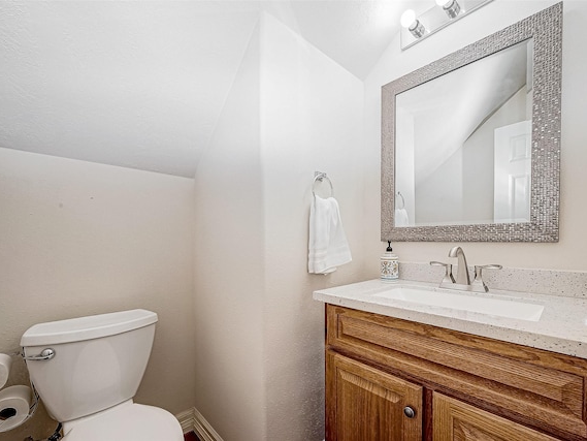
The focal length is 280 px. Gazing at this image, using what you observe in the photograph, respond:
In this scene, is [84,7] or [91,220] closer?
[84,7]

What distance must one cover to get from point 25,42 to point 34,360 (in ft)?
3.69

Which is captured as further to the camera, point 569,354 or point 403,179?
point 403,179

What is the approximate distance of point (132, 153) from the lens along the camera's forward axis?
1.42 m

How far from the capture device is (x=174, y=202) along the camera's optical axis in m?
1.65

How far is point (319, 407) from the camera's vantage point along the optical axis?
1360 millimetres

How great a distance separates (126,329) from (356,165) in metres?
1.36

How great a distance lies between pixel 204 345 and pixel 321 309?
0.71 meters

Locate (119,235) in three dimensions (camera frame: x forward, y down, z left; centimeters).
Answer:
(145, 8, 90)

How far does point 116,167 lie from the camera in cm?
145

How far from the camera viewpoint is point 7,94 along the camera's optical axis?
1.05 m

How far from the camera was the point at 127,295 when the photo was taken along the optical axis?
4.81 ft

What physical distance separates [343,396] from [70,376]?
1.02 meters

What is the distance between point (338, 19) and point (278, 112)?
22.2 inches

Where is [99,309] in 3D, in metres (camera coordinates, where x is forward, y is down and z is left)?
(1.38, 0.44, 0.96)

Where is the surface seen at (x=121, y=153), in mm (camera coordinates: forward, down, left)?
(1402, -336, 864)

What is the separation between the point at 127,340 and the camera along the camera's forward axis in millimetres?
1179

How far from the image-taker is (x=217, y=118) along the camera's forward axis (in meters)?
1.44

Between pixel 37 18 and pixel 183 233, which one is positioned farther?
pixel 183 233

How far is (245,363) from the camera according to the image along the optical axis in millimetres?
1238

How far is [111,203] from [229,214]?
64 cm

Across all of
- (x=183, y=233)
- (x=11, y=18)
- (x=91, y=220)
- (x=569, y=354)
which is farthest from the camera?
(x=183, y=233)

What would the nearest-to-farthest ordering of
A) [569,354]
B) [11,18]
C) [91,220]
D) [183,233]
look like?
[569,354]
[11,18]
[91,220]
[183,233]
